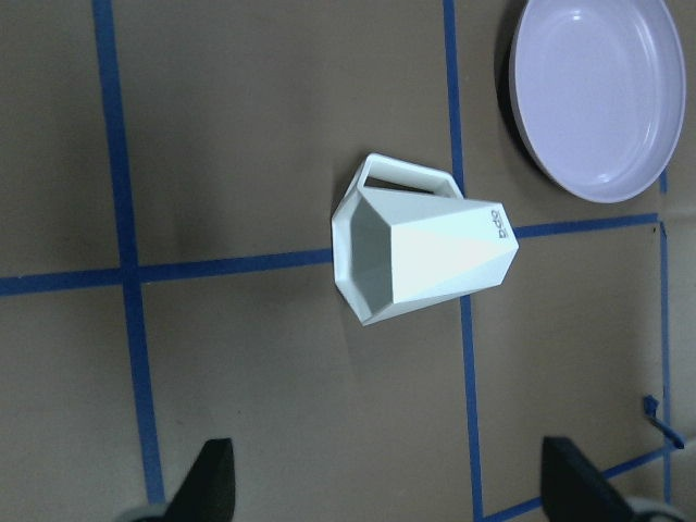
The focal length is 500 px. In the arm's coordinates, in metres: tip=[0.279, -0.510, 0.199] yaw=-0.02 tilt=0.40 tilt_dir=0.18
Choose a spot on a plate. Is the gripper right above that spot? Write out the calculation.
Plate: pixel (598, 76)
Going straight down, the gripper lands at: (259, 337)
Gap right in the picture: about 0.303 m
Gap up in the picture: about 0.209 m
Picture right, in the arm's axes = (cos(yaw), sin(yaw)) = (cos(-0.02), sin(-0.02)) = (1.000, -0.020)
Picture up, in the arm's axes = (-sin(yaw), cos(yaw)) = (0.020, 1.000)
Move = gap right * picture right + gap up * picture up = 0.303 * (1.000, -0.020) + 0.209 * (0.020, 1.000) = (0.307, 0.203) m
Target = tip + move = (0.279, -0.510) + (0.307, 0.203) = (0.586, -0.307) m
Distance to move = sqrt(0.307^2 + 0.203^2) = 0.368 m
Lined up (within 0.02 m)? 0.368 >= 0.02, so no
